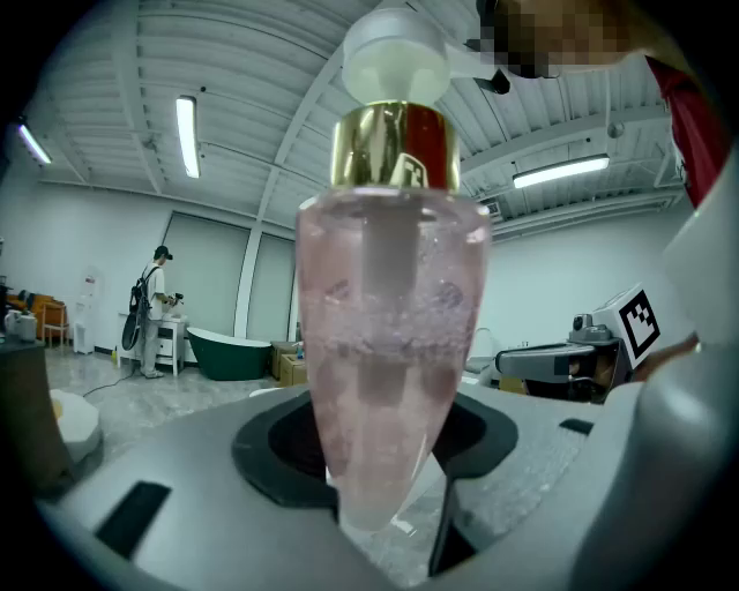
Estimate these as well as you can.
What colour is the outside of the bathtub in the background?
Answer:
Dark green
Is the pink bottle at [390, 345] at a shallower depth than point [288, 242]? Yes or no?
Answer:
Yes
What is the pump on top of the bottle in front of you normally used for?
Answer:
It is pressed to dispense the liquid from the bottle.
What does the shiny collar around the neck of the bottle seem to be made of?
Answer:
Metal or metallic-coated plastic
